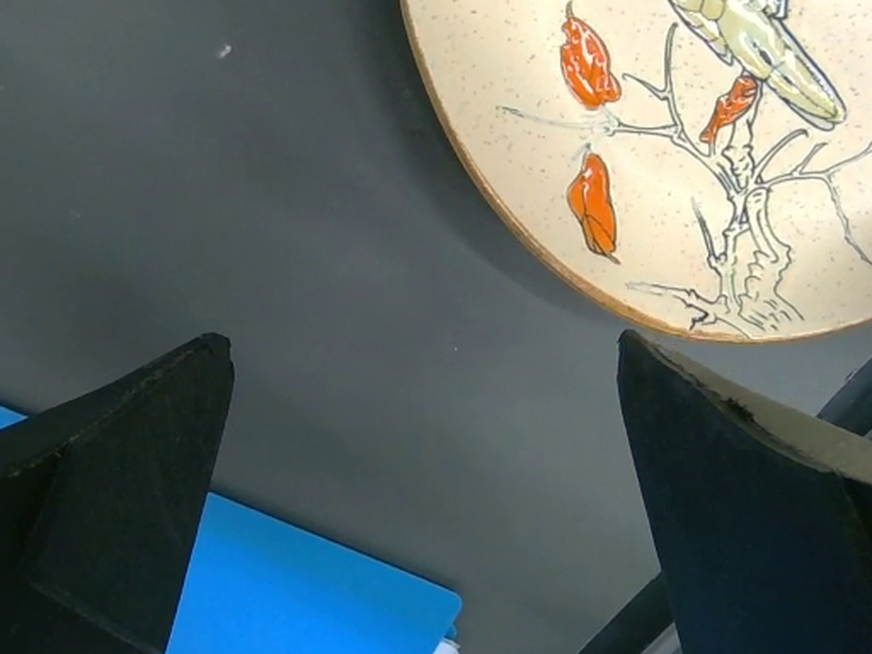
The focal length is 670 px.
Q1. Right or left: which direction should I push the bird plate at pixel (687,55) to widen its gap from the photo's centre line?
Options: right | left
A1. right

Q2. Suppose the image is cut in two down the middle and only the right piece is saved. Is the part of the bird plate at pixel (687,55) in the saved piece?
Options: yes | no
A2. yes

